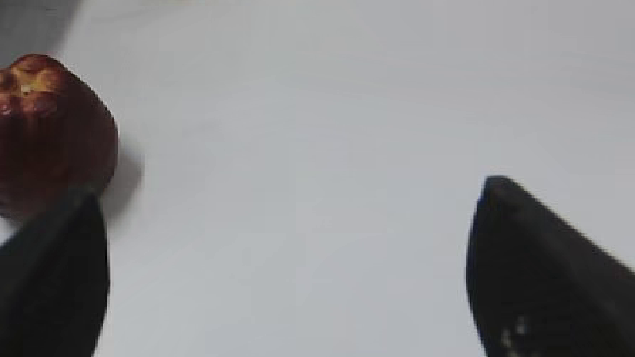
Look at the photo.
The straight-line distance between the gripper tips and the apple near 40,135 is 9.3 in.
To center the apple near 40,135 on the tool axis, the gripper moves 4.5 in to the left and 3.1 in down.
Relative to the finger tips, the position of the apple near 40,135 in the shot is higher.
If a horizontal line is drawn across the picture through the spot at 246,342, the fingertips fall above it.
